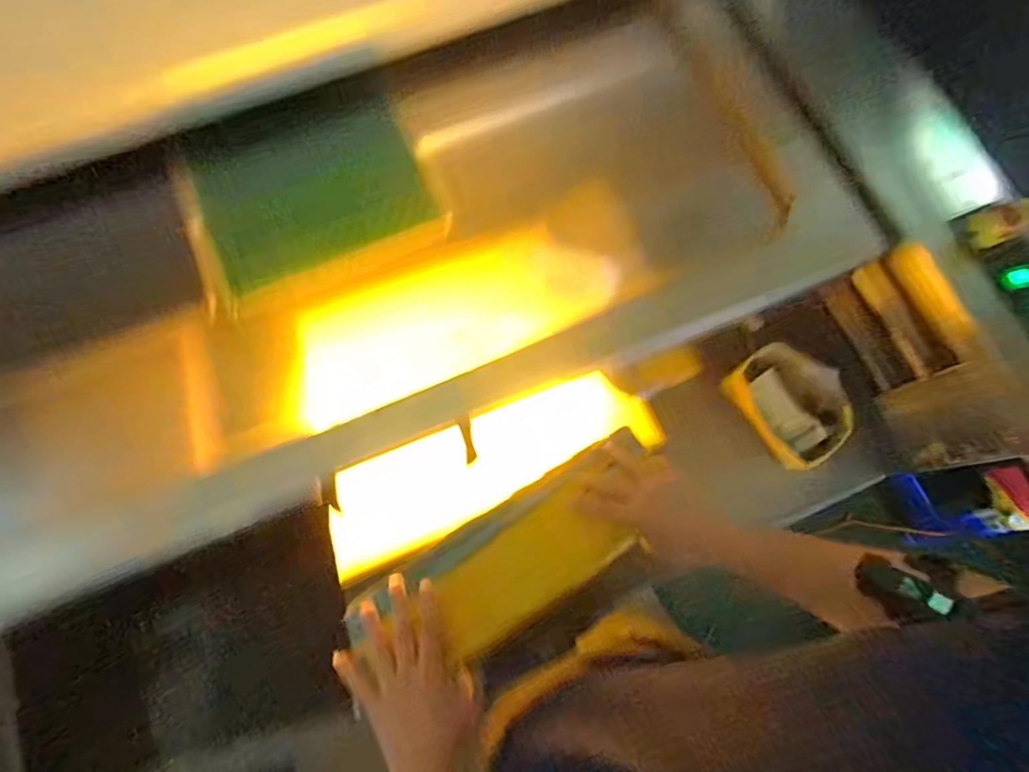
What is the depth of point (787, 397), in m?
0.84
